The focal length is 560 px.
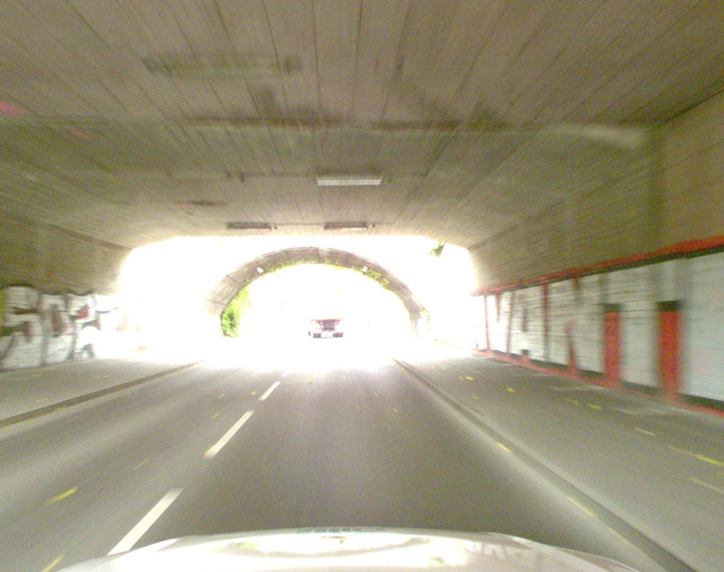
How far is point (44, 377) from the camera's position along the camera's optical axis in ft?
43.1

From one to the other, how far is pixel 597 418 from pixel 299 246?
25.7 m

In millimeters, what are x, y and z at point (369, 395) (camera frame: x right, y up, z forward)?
(113, -2191, 11060)

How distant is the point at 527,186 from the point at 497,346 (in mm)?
7212

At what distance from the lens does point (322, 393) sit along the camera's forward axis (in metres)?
11.4

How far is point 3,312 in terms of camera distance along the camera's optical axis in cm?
1368

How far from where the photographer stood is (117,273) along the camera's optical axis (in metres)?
20.9

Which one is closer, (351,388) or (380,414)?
(380,414)

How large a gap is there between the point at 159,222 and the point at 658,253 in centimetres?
1539

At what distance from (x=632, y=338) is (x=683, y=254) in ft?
6.89

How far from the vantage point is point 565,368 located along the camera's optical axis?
1364 cm

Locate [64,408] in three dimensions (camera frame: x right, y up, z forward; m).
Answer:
(-5.30, -2.16, 9.48)

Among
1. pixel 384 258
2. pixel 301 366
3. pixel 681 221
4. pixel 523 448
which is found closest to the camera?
pixel 523 448

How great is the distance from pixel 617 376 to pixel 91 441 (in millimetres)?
9462

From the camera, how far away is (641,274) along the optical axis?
10.4 metres

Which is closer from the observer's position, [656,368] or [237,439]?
[237,439]

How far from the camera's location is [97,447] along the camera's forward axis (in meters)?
6.53

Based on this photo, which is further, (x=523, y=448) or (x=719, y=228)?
(x=719, y=228)

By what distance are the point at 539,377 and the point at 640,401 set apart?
3.83m

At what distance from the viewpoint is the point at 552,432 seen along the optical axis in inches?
273

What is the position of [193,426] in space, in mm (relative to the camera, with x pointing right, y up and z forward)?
(-2491, -2043, 7901)

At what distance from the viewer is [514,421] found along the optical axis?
7.72 meters

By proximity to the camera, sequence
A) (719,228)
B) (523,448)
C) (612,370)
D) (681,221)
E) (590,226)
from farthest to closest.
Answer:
1. (590,226)
2. (612,370)
3. (681,221)
4. (719,228)
5. (523,448)
